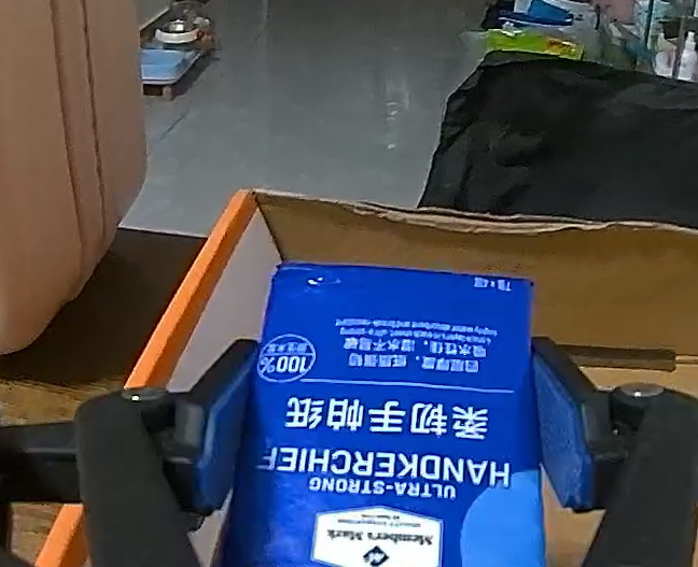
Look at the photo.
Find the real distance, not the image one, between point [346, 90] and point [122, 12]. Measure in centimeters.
241.2
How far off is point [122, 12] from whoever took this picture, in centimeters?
33.8
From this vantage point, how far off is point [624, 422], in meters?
0.107
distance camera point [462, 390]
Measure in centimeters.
13.6
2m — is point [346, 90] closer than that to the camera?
no
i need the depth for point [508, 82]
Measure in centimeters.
101.8
